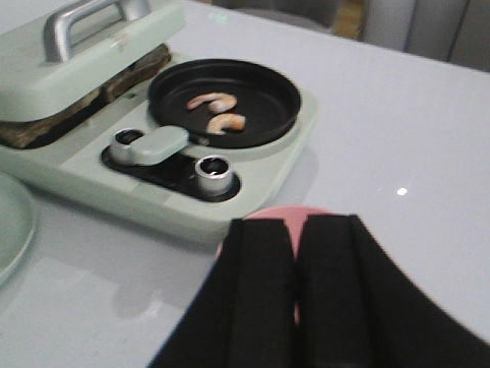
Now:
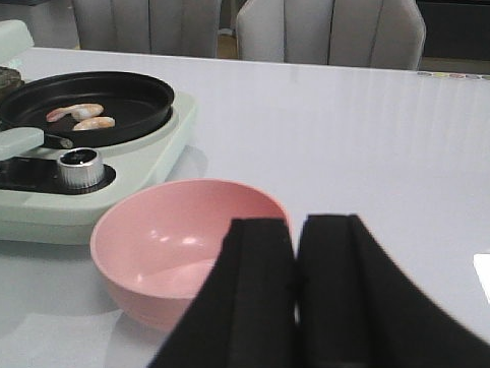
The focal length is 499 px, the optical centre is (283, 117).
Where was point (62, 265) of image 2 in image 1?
[186, 252]
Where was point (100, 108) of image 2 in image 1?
[234, 101]
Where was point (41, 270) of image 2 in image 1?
[169, 254]
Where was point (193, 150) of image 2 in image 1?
[308, 152]
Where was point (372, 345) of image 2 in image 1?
on the gripper
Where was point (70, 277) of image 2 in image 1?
[192, 266]
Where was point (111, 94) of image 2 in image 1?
[245, 82]
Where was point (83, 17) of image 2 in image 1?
out of view
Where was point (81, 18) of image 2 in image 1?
out of view
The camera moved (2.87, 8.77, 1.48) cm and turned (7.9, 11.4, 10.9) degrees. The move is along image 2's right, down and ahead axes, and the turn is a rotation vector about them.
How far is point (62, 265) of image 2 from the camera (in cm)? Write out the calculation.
Match in image 1: (186, 252)
Lens distortion: small
Corrected for the turn = (186, 252) rotated by (-7.9, -11.4, -10.9) degrees = (108, 368)
Shift in y = 368 - 265 = 103 px
Pixels from centre = 368 - 117 = 251 px
Depth = (focal length × move down - pixels from centre × move ahead) / shift = (499 × 8.77 - 251 × 1.48) / 103 = (4376.23 - 371.48) / 103 = 4004.75 / 103 = 38.9 cm
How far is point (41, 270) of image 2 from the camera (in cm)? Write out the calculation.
Match in image 1: (169, 254)
Lens distortion: small
Corrected for the turn = (169, 254) rotated by (-7.9, -11.4, -10.9) degrees = (88, 375)
Shift in y = 375 - 270 = 105 px
Pixels from centre = 375 - 117 = 258 px
Depth = (focal length × move down - pixels from centre × move ahead) / shift = (499 × 8.77 - 258 × 1.48) / 105 = (4376.23 - 381.84) / 105 = 3994.39 / 105 = 38.0 cm
